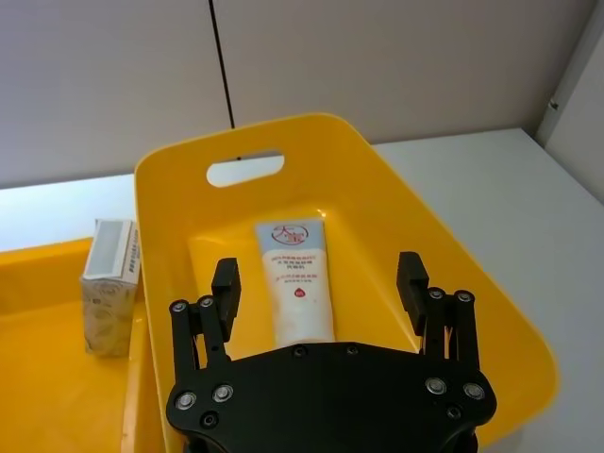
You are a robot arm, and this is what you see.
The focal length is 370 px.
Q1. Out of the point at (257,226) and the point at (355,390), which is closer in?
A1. point at (355,390)

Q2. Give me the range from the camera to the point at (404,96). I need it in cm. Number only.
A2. 43.0

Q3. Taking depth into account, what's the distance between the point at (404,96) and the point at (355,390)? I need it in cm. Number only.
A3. 39.2

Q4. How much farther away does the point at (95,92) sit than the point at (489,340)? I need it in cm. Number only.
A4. 16.0

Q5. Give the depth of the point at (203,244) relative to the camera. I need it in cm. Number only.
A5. 37.0

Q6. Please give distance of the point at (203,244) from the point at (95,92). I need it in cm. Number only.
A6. 19.4

